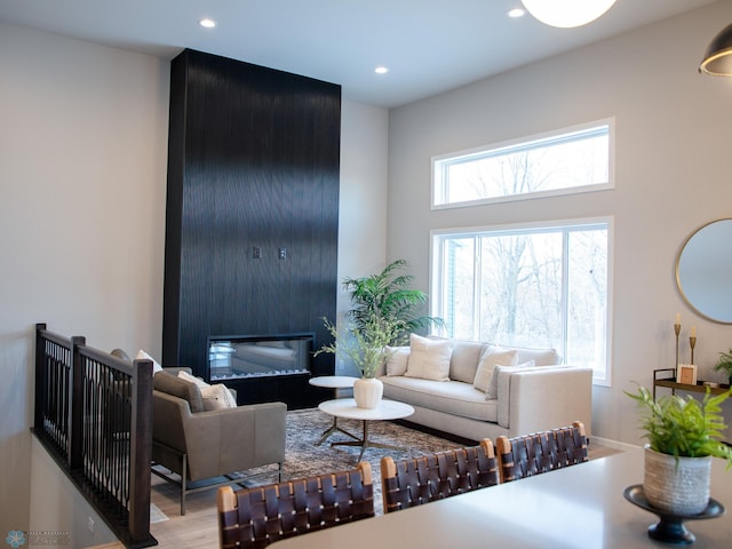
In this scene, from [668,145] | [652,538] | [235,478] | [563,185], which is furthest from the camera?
[563,185]

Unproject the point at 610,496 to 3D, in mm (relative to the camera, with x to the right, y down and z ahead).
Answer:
(658, 600, 1599)

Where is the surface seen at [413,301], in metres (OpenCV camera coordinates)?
(0.56, 0.32, 7.02)

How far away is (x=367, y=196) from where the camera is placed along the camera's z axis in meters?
7.85

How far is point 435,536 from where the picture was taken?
1.31 m

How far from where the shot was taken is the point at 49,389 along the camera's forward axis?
5316mm

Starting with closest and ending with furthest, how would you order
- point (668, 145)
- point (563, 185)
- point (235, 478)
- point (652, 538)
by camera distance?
point (652, 538)
point (235, 478)
point (668, 145)
point (563, 185)

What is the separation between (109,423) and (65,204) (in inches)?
113

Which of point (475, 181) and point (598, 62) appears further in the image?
point (475, 181)

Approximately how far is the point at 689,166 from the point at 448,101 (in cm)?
307

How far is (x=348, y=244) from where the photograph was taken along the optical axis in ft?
25.1

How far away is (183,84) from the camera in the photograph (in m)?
6.00

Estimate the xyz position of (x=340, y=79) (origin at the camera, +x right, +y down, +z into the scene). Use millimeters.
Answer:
(-299, -2269, 6902)

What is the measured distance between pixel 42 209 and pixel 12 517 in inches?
113

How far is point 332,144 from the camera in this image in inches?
277

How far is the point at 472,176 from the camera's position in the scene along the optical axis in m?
7.02

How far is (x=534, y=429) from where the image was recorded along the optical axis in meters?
4.94

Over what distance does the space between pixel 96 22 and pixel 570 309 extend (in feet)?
17.2

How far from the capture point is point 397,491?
1.70 metres

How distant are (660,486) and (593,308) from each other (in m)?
4.61

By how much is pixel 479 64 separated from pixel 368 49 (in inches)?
47.9

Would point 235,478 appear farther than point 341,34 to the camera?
No
